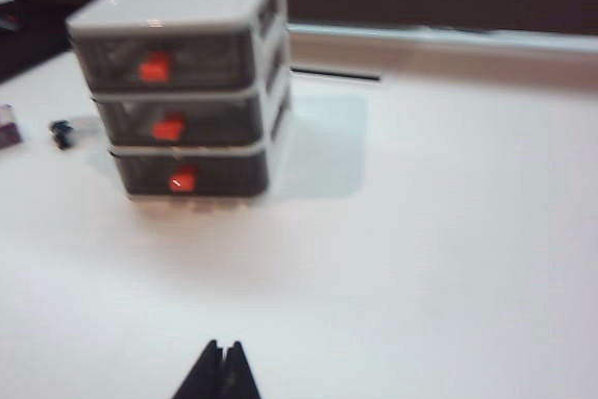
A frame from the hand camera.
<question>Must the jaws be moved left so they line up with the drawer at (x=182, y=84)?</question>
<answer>Yes.</answer>
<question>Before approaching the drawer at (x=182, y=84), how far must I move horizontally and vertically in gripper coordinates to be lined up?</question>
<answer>Left: 59 mm and down: 39 mm.</answer>
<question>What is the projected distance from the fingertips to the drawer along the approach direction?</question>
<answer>258 mm.</answer>
